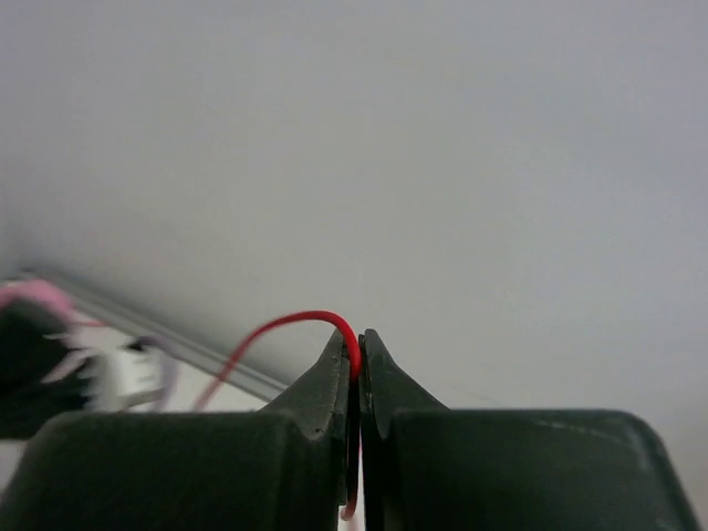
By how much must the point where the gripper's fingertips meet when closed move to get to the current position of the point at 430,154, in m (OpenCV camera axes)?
(0.098, -0.170, 0.391)

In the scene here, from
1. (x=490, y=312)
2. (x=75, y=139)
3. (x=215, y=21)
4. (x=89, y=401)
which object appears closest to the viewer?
(x=89, y=401)

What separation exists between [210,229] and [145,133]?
172mm

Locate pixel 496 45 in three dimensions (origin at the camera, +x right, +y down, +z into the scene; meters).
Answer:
(0.155, -0.247, 0.467)

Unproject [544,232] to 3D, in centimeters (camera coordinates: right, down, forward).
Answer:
(24.2, -4.9, 54.5)

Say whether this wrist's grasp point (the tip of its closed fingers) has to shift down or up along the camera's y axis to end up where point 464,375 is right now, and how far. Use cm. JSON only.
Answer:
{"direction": "down", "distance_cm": 14.3}

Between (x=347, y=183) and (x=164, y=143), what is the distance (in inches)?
11.56

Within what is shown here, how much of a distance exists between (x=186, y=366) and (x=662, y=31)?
2.618 ft

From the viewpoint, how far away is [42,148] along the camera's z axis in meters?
0.733

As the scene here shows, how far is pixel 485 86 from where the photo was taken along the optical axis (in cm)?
48.8

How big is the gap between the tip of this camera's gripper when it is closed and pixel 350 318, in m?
0.549

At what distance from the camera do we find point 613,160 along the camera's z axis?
1.593 feet

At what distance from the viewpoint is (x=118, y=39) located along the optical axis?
0.594 m

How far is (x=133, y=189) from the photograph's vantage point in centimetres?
71.4

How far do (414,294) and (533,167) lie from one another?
0.241m

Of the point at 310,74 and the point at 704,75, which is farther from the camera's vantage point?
the point at 310,74

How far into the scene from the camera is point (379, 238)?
616 millimetres

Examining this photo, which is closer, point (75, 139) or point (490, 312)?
point (490, 312)

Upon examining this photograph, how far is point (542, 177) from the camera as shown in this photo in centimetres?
51.6

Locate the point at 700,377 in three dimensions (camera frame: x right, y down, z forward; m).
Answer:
(0.469, 0.143, 0.574)

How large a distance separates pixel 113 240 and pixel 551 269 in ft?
2.413

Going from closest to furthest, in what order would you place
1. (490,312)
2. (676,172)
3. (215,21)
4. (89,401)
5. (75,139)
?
(89,401)
(676,172)
(215,21)
(490,312)
(75,139)

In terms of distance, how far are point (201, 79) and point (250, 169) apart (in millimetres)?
135

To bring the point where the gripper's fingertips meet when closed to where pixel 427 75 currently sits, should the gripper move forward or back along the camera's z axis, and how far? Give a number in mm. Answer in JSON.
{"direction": "forward", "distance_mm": 351}

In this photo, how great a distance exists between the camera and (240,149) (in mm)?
615

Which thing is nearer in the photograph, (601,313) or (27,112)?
(601,313)

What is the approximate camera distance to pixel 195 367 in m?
0.764
